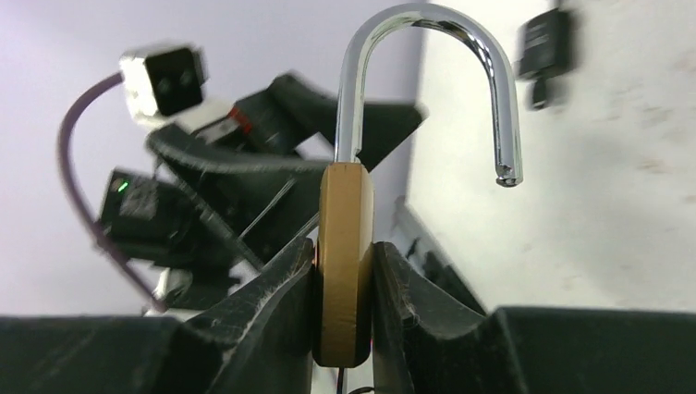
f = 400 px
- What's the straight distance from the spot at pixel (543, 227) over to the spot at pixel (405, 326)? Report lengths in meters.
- 0.350 meters.
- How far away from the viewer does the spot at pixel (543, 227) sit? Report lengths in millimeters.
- 373 millimeters.
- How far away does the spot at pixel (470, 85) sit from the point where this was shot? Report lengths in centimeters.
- 50.7 centimeters.
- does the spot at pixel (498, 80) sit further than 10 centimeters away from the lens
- Yep.
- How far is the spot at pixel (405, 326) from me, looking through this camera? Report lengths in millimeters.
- 68 millimeters.
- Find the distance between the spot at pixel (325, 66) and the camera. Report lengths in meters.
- 0.696 meters.
